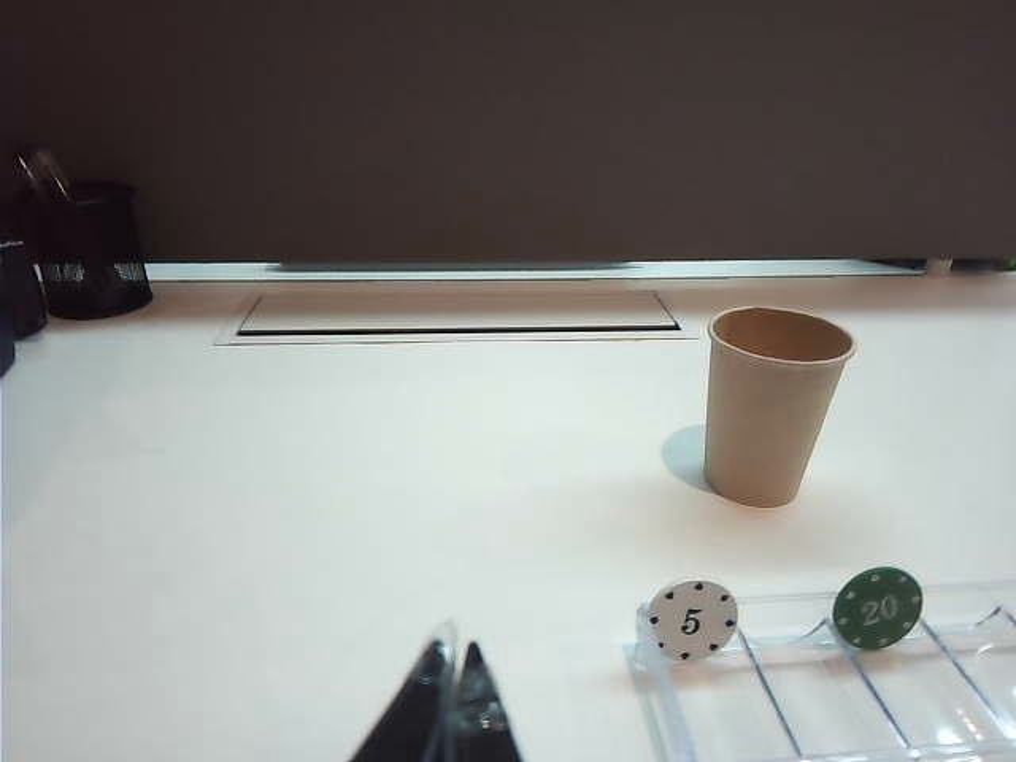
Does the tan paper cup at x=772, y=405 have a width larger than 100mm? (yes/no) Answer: No
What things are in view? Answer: Cup, two poker chips, clear rack, mesh pen holder, gripper tips, white desk
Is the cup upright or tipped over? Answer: Upright
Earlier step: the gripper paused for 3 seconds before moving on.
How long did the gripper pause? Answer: 3 seconds
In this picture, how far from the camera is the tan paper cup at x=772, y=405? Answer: 362mm
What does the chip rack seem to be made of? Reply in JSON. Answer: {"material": "clear plastic"}
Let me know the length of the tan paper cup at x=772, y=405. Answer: 111mm
